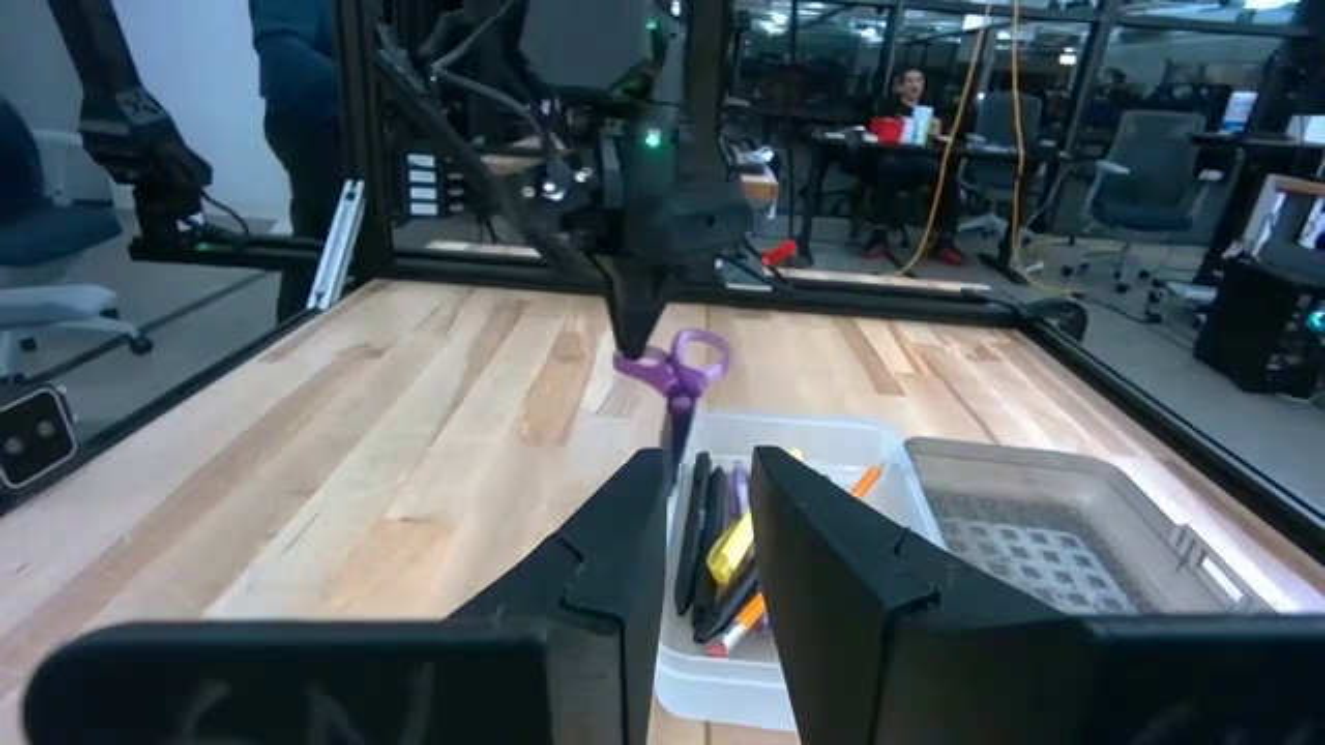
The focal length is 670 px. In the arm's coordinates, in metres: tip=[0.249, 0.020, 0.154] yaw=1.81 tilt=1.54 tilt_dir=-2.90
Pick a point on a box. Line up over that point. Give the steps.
Box: at (711, 690)
Spot straight below the gripper: below the picture
Error right in the picture ≈ 0.012 m
Error up in the picture ≈ 0.094 m
Picture right, in the arm's axes = (cos(yaw), sin(yaw)) = (cos(1.81), sin(1.81)) = (-0.237, 0.972)
Picture up, in the arm's axes = (-sin(yaw), cos(yaw)) = (-0.972, -0.237)
Move = error right * picture right + error up * picture up = 0.012 * (-0.237, 0.972) + 0.094 * (-0.972, -0.237) = (-0.094, -0.011) m
New position = tip + move = (0.249, 0.020) + (-0.094, -0.011) = (0.155, 0.009) m
Length of the move = sqrt((-0.094)^2 + (-0.011)^2) = 0.095 m
Lined up before the move (within 0.02 m)? 0.095 >= 0.02, so no
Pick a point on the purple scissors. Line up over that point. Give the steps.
Purple scissors: at (678, 381)
Spot straight below the gripper: below the picture
Error right in the picture ≈ 0.000 m
Error up in the picture ≈ 0.281 m
Picture right, in the arm's axes = (cos(yaw), sin(yaw)) = (cos(1.81), sin(1.81)) = (-0.237, 0.972)
Picture up, in the arm's axes = (-sin(yaw), cos(yaw)) = (-0.972, -0.237)
Move = error right * picture right + error up * picture up = 0.000 * (-0.237, 0.972) + 0.281 * (-0.972, -0.237) = (-0.273, -0.067) m
New position = tip + move = (0.249, 0.020) + (-0.273, -0.067) = (-0.024, -0.047) m
Length of the move = sqrt((-0.273)^2 + (-0.067)^2) = 0.281 m
Lined up before the move (within 0.02 m)? 0.281 >= 0.02, so no
